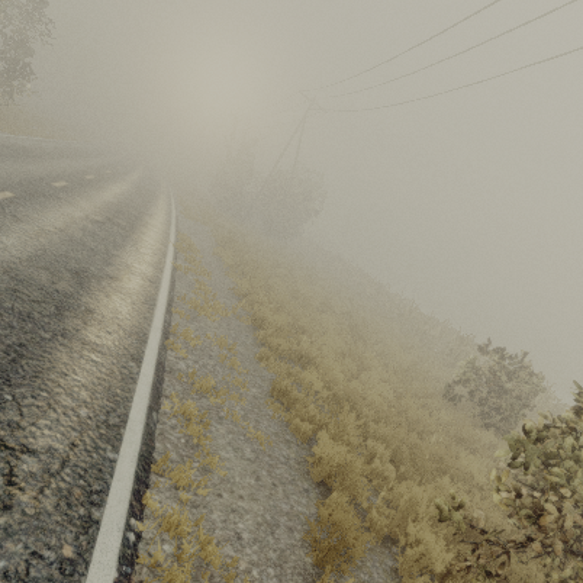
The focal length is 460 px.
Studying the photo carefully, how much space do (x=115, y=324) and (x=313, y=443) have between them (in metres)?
3.28

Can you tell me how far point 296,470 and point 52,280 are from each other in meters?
4.38

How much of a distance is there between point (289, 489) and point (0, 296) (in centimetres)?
404

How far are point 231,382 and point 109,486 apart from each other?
360 centimetres

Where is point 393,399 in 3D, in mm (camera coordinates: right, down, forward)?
(2194, 2357, 9939)

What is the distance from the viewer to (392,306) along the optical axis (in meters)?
26.3

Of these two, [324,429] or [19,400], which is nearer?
[19,400]

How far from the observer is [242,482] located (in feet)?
15.6

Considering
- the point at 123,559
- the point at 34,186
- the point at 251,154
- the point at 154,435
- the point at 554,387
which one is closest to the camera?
the point at 123,559

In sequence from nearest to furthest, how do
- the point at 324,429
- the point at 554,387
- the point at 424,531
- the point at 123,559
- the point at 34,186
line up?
the point at 123,559 < the point at 424,531 < the point at 324,429 < the point at 34,186 < the point at 554,387

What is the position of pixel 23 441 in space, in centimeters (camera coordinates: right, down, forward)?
(-205, 116, 345)

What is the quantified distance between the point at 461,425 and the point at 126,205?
43.6 ft

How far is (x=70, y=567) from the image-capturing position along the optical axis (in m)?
2.71

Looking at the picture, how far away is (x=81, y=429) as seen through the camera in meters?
3.96

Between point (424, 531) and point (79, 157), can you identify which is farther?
point (79, 157)

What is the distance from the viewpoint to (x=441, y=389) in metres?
13.8

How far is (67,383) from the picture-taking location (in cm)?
448

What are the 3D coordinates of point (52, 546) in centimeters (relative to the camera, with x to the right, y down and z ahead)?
(-150, 160, 278)

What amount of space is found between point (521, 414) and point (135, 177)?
2532 cm

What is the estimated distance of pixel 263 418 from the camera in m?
6.46

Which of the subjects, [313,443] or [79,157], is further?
[79,157]
